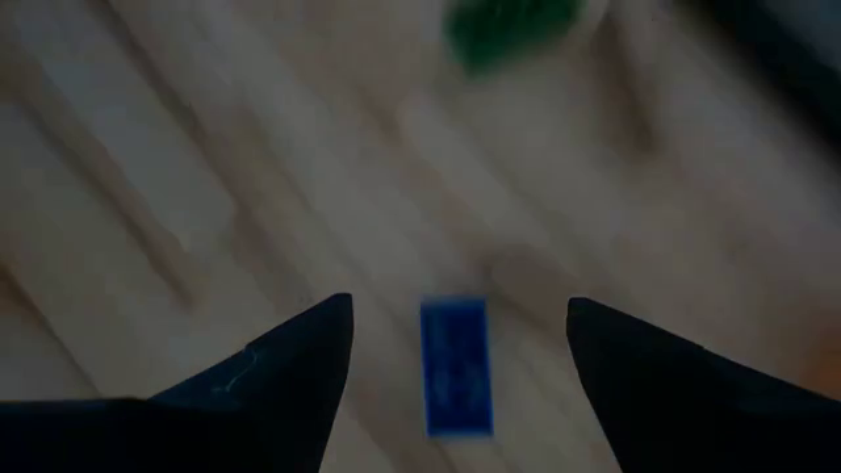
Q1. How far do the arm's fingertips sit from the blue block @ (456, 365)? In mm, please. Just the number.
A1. 99

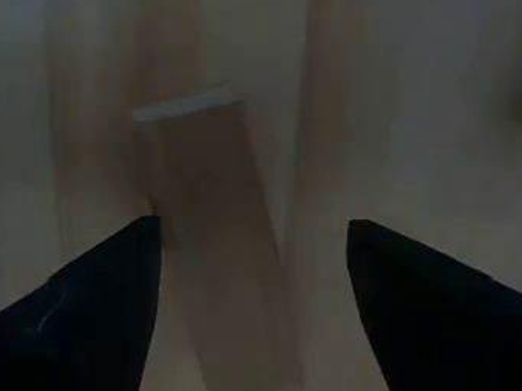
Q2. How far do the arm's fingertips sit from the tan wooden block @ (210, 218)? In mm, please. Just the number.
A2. 14

